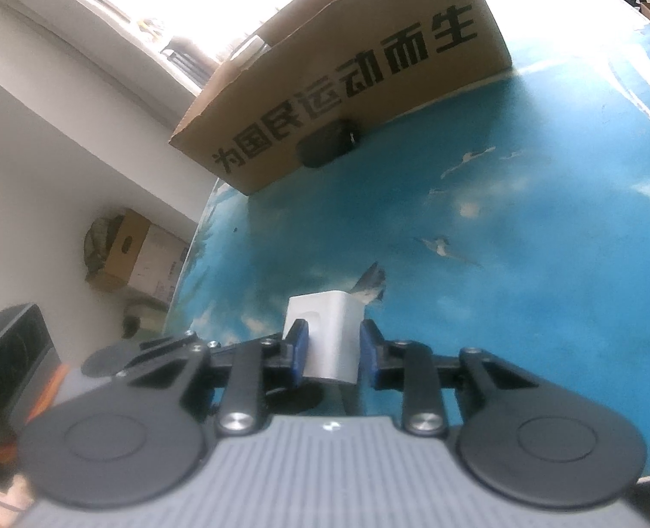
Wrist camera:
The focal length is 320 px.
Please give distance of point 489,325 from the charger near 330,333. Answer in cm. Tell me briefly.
Approximately 7.7 cm.
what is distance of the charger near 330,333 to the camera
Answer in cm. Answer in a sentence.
I'd say 14.5 cm.
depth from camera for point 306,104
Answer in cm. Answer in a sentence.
The depth is 24.5 cm.
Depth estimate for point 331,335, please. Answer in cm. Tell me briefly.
Estimated at 14.5 cm.
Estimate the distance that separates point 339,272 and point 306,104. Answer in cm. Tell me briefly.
Around 14.5 cm.
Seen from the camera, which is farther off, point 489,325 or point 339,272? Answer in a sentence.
Point 339,272 is farther.
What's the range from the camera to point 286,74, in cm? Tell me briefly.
Approximately 21.7 cm.
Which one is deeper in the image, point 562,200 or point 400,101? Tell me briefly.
point 400,101
